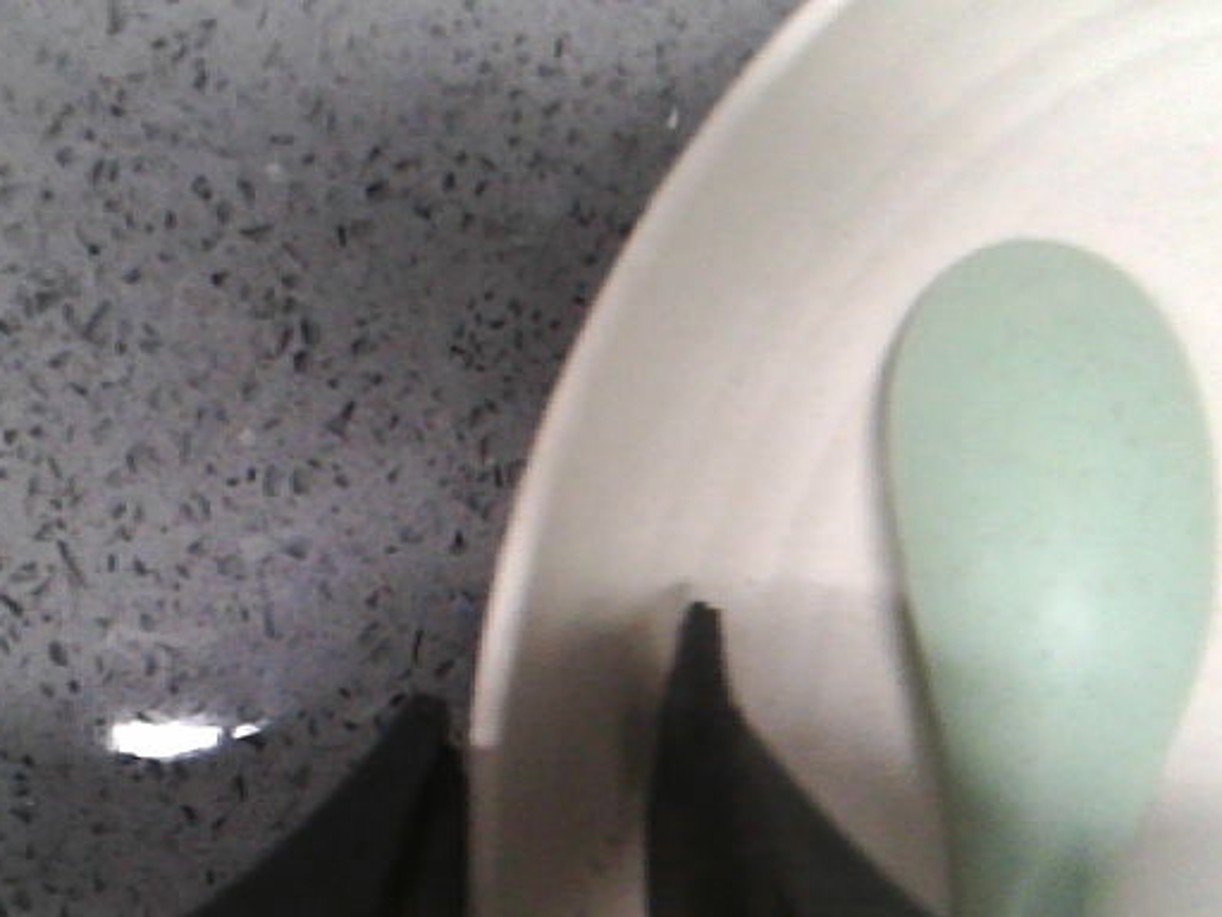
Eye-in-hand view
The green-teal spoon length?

Around 7.3cm long.

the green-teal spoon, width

I'd put it at 3.5cm.

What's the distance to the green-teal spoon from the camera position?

It's roughly 13.6cm from the lens.

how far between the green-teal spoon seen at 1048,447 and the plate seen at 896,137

4.0cm

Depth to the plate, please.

Roughly 12.7cm from the viewpoint.

